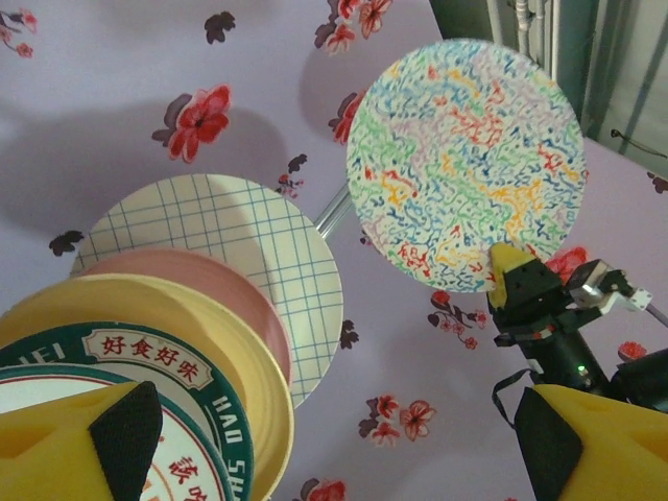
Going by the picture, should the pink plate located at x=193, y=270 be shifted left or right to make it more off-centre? left
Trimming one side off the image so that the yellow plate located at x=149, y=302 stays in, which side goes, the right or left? right
